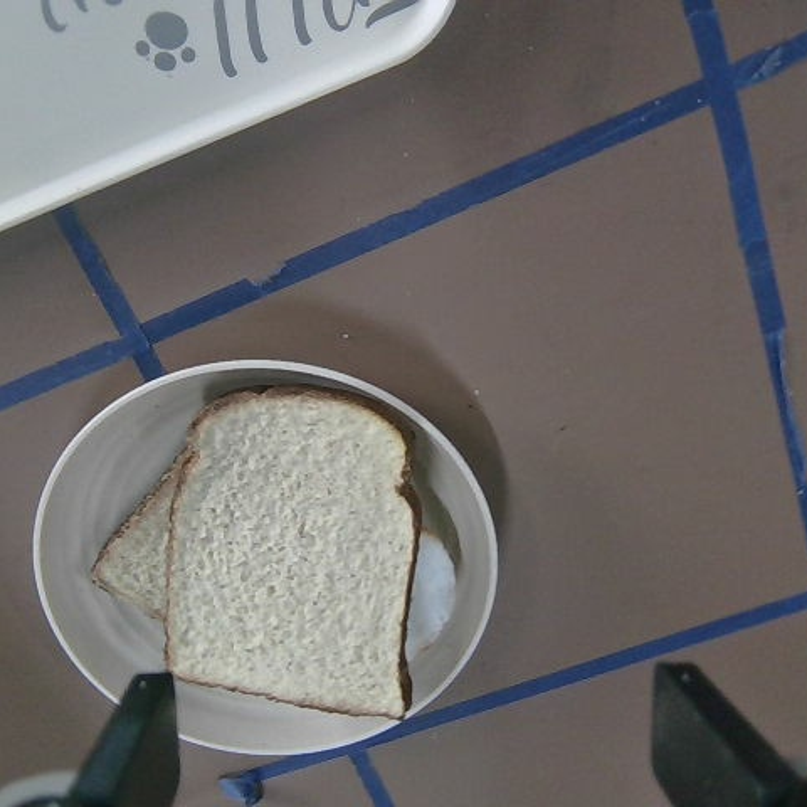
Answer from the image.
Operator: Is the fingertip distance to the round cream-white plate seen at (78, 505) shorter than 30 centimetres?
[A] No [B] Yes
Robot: [B]
